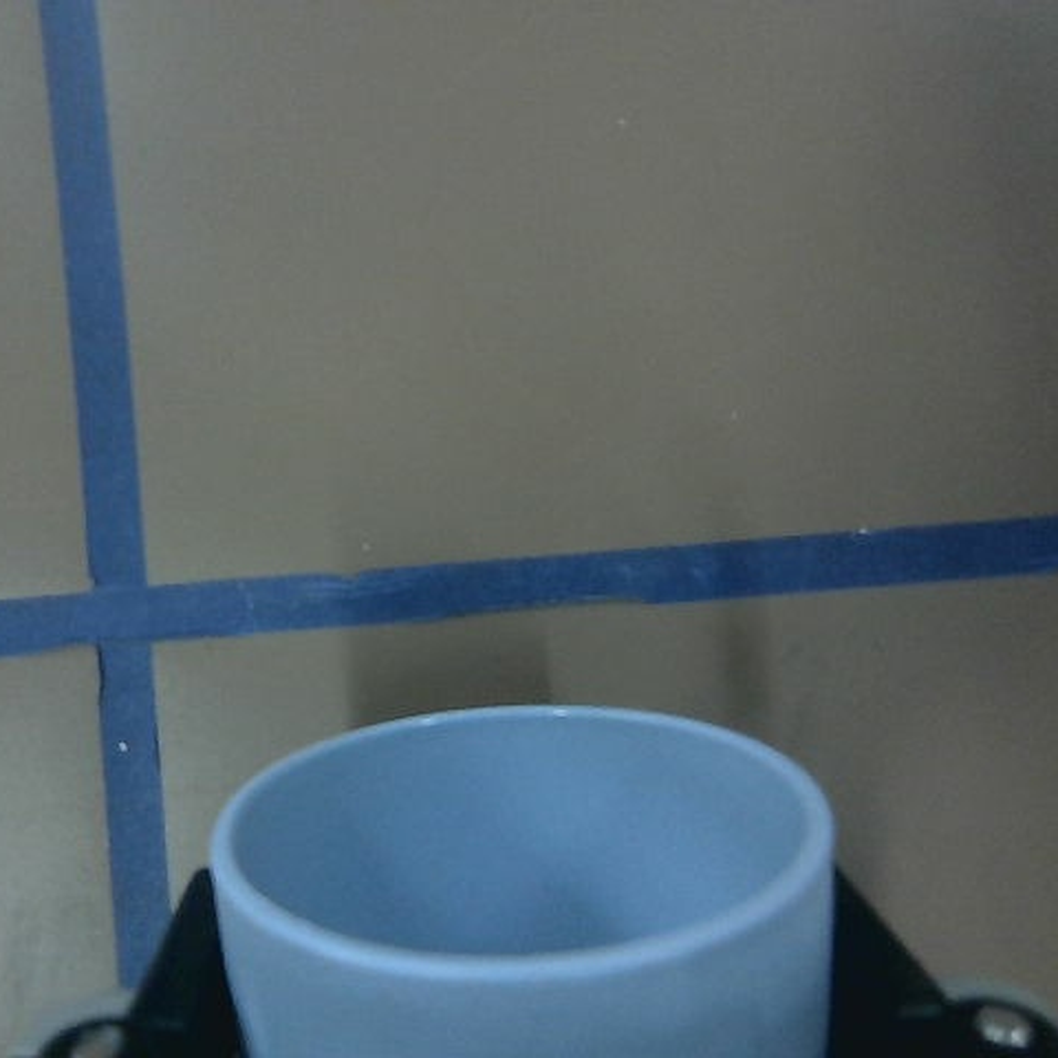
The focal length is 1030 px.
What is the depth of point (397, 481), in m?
0.179
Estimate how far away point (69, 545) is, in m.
0.180
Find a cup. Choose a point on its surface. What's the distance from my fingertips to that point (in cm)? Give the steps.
Where the fingertips would meet: pixel (509, 898), depth ≈ 16.0 cm
Cup: pixel (505, 880), depth ≈ 17.7 cm
Forward = object depth - fingertip depth = 17.7 - 16.0 = 1.7 cm
Right of the fingertips ≈ 0.1 cm
Down from the fingertips ≈ 0.3 cm
Straight-line distance = √(forward² + right² + down²) = √(1.7² + 0.1² + 0.3²) = 1.7 cm
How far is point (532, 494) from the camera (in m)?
0.179
